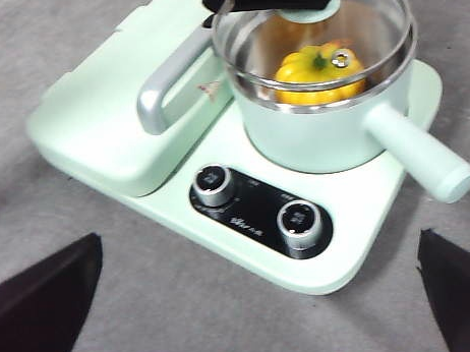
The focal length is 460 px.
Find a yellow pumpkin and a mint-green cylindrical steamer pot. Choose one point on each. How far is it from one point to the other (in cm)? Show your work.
Yellow pumpkin: pixel (324, 62), depth ~ 39.9 cm
Mint-green cylindrical steamer pot: pixel (333, 137), depth ~ 35.3 cm
Offset across the image ~ 6.6 cm
Depth offset = 39.9 - 35.3 = 4.6 cm
Straight-line distance = sqrt(offset across the image**2 + depth offset**2) = sqrt(6.6**2 + 4.6**2) = 8.0 cm
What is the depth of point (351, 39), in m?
0.397
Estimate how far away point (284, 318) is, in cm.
37.8
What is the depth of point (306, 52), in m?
0.414
